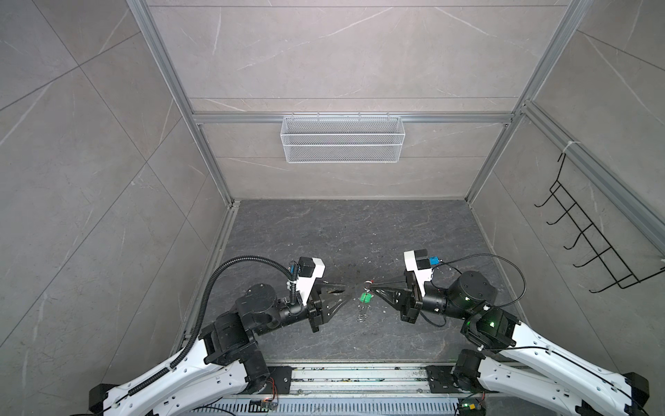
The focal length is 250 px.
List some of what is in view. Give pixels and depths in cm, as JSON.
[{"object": "aluminium base rail", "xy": [370, 381], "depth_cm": 76.4}]
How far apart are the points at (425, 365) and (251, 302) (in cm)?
62.5
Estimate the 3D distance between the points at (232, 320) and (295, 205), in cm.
76.9
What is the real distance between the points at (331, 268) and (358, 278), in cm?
11.0
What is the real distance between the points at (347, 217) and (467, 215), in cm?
56.1
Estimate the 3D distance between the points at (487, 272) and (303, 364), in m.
0.76
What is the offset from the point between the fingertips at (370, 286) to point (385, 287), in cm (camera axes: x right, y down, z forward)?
3.1, -0.2, -1.7
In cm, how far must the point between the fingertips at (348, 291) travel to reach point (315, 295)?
8.8
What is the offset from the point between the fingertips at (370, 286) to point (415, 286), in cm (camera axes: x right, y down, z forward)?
9.2, -0.6, -2.1
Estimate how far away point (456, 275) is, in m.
0.98
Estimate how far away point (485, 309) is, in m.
0.45
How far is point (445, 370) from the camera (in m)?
0.76
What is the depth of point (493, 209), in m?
1.10
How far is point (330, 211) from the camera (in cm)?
118.5
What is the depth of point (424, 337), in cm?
83.0
